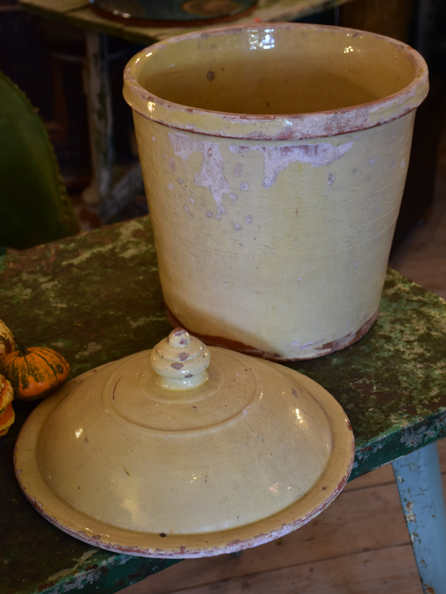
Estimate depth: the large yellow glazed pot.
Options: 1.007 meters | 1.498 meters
1.007 meters

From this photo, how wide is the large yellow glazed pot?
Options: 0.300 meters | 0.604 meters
0.300 meters

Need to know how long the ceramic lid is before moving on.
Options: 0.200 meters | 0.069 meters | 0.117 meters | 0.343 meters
0.343 meters

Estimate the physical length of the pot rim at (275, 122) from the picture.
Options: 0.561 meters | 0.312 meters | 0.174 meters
0.312 meters

